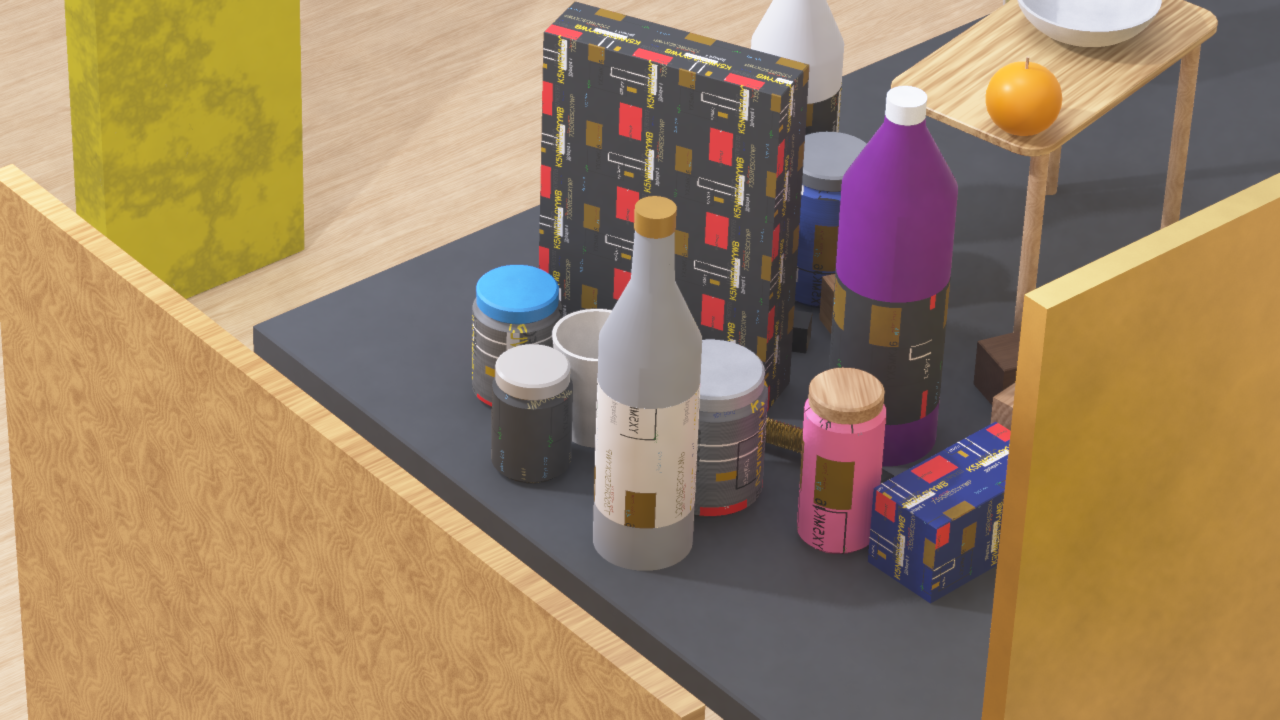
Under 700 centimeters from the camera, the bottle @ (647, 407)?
yes
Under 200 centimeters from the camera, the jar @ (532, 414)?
no
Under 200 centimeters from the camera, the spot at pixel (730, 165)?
no
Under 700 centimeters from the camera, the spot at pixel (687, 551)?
yes
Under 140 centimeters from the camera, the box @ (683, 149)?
no
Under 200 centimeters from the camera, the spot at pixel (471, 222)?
no
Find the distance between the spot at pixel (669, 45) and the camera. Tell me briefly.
319 centimeters or so.
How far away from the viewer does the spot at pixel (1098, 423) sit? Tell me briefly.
Roughly 266 centimeters.
